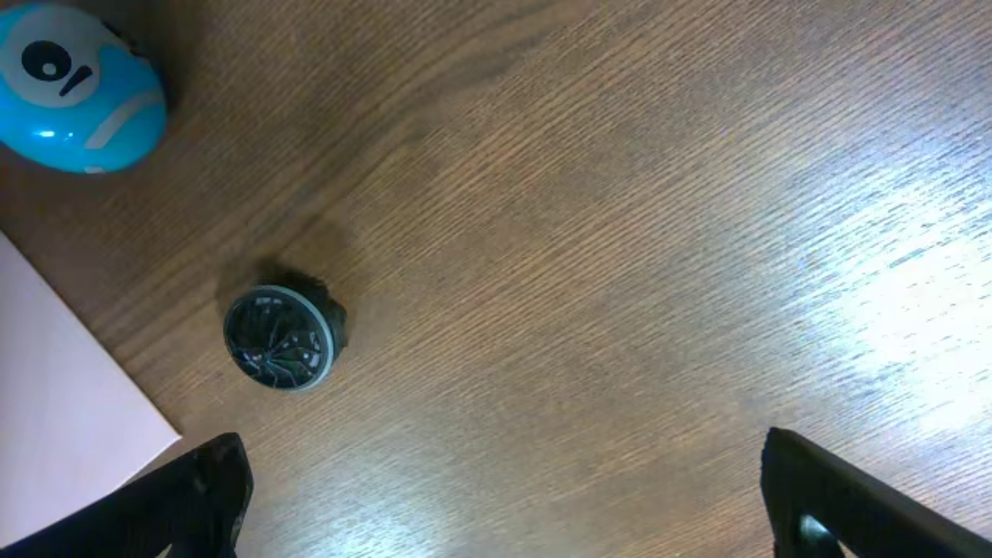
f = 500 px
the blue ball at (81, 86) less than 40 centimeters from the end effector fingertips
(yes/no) yes
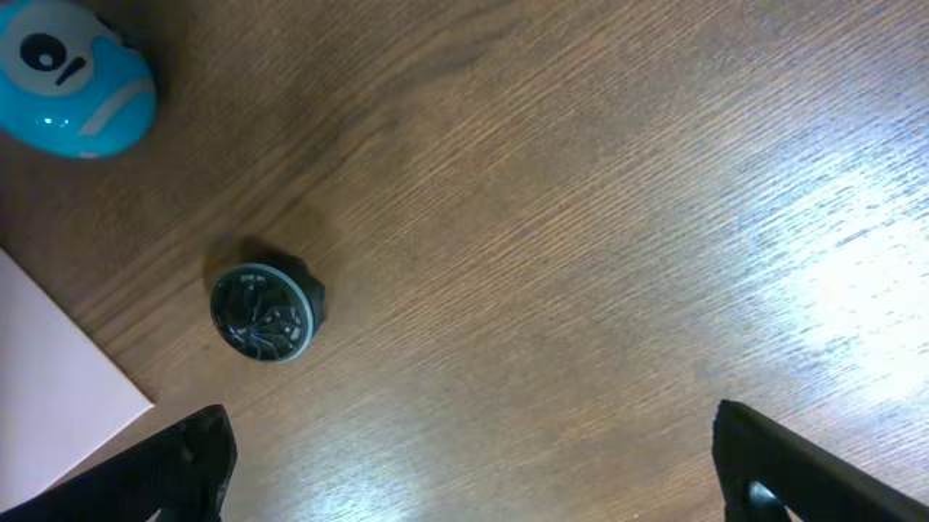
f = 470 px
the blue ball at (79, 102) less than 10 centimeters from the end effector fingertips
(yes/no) no
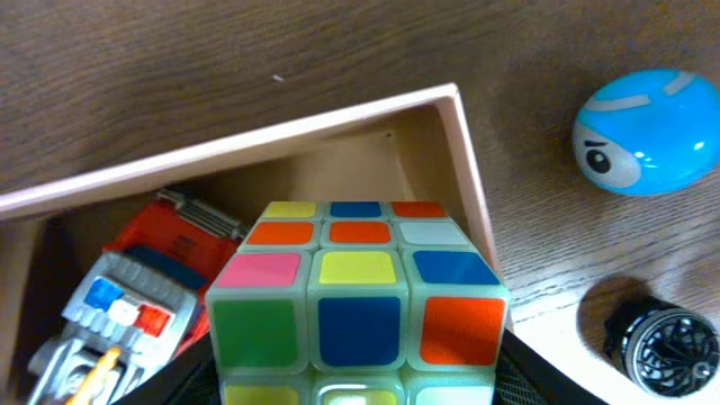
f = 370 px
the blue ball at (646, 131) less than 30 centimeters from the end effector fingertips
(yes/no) yes
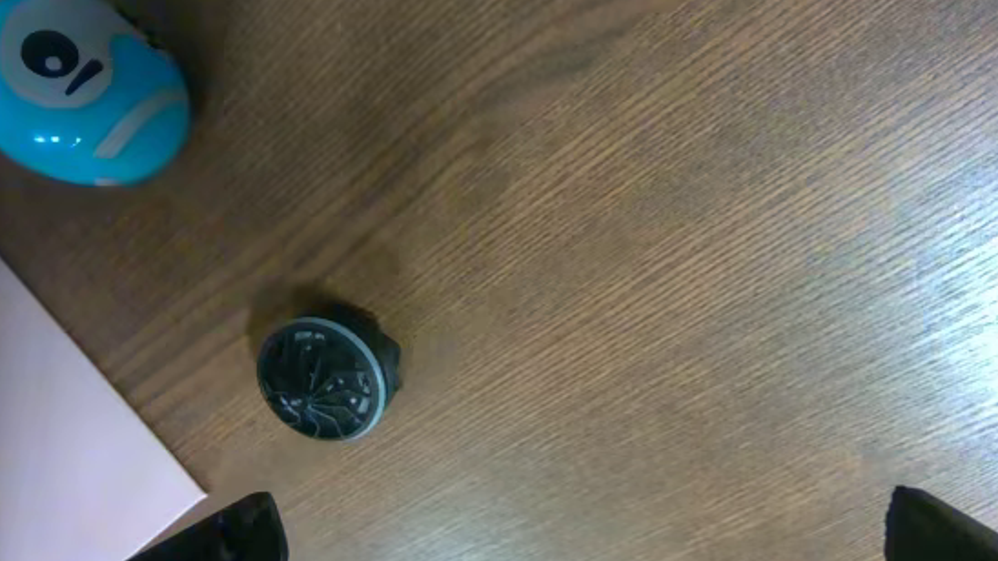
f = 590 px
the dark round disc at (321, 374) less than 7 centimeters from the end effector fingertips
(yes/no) no
